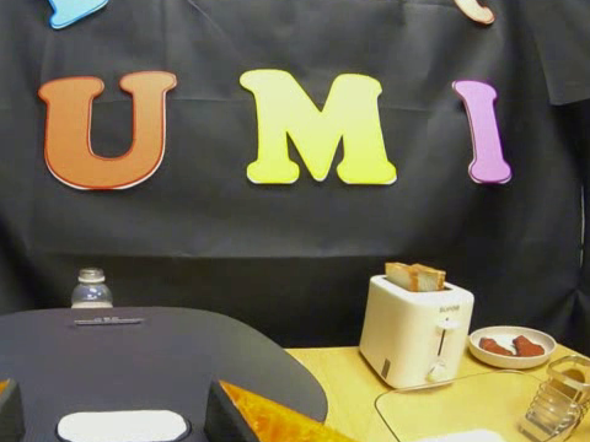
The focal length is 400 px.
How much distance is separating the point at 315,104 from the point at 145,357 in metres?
0.753

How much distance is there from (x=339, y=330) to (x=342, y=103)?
556 millimetres

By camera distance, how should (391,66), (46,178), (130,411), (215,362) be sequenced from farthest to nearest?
(391,66), (46,178), (215,362), (130,411)

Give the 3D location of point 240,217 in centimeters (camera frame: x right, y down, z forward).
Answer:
(-11.2, -0.7, 79.9)

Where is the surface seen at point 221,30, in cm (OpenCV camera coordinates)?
(-12.5, -49.4, 79.8)

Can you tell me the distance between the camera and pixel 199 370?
20.3 cm

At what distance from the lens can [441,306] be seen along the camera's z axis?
0.512 m

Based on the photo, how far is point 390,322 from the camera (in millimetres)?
586

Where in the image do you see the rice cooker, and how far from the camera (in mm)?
(108,362), 193 mm

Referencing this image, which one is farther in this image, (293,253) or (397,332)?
(293,253)

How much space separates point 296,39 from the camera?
839 millimetres

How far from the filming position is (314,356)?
67.7 centimetres

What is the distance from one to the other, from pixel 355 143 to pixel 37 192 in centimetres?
70.4

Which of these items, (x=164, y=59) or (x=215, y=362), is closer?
(x=215, y=362)

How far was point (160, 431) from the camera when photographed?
0.455 ft

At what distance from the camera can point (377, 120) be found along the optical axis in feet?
2.873

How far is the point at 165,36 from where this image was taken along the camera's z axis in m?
0.764

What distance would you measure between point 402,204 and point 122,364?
2.507 ft
